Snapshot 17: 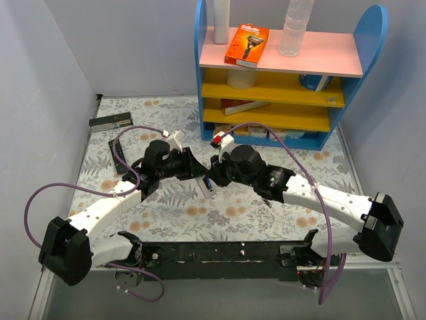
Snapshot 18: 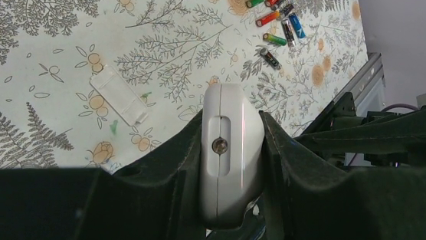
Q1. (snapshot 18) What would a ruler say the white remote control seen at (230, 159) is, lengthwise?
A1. 0.045 m

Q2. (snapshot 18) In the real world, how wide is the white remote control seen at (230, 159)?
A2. 0.020 m

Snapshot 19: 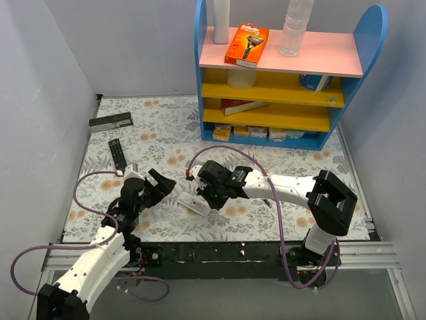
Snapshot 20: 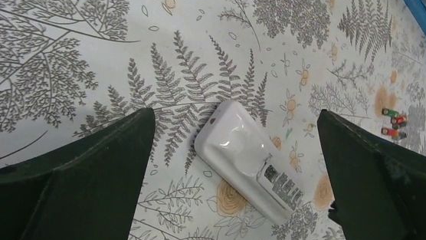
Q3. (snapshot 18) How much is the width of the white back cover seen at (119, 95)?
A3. 0.023 m

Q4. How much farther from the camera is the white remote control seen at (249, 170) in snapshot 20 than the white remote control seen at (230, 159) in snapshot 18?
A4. 0.138 m

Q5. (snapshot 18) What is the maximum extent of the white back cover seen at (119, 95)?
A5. 0.060 m

